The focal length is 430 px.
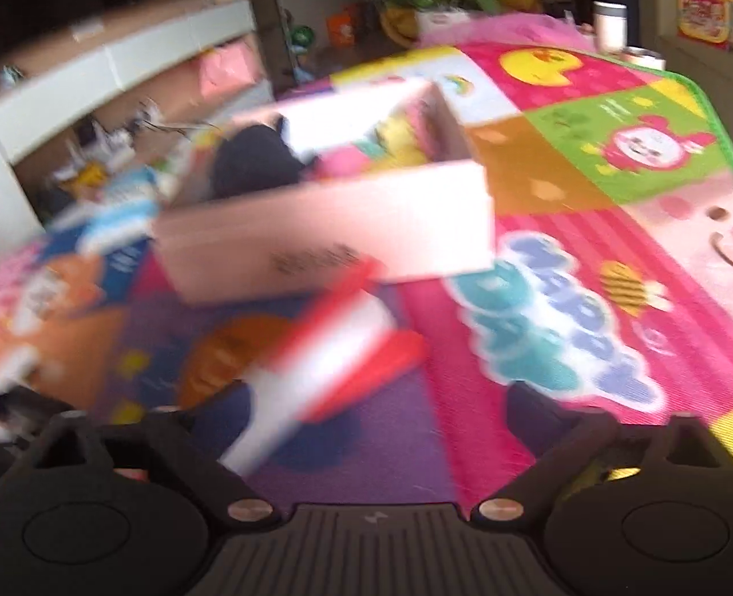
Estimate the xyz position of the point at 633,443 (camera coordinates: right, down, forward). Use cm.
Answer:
(5.5, 3.1, 7.2)

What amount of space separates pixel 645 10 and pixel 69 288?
2301mm

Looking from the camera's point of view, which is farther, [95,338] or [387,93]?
[387,93]

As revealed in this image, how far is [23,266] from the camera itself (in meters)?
0.39

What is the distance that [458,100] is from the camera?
1.541ft

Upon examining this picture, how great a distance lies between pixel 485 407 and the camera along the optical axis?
0.584ft

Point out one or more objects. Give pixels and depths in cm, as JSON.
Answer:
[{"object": "pink box", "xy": [335, 236], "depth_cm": 23.1}]

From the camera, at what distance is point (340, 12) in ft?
12.62

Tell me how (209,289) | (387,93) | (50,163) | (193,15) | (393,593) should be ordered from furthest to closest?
(193,15)
(50,163)
(387,93)
(209,289)
(393,593)

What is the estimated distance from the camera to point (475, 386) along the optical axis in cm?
18.7

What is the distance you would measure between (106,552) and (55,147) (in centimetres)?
181.5

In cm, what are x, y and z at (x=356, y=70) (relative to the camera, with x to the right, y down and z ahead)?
(-1.8, -35.1, 59.4)

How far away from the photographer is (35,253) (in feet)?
1.33

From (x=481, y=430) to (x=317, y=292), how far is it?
0.13 m

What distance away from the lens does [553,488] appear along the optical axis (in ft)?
0.20

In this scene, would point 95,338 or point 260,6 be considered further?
point 260,6

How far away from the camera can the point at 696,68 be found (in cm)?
104.0

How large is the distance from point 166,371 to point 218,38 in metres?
2.15
